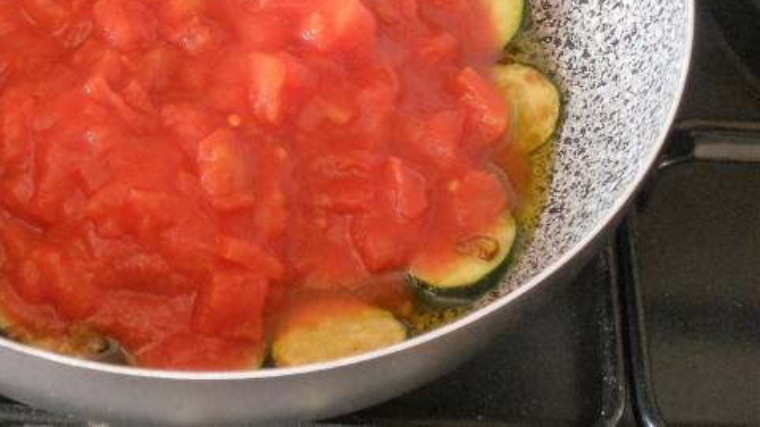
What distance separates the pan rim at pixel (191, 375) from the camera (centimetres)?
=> 50 centimetres
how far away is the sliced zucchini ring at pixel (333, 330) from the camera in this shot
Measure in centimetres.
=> 58 centimetres
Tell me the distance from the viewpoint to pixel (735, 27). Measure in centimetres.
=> 65 centimetres
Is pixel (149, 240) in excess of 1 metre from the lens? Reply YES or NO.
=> NO
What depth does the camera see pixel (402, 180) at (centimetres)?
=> 59 centimetres
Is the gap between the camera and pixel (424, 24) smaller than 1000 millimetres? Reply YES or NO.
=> YES
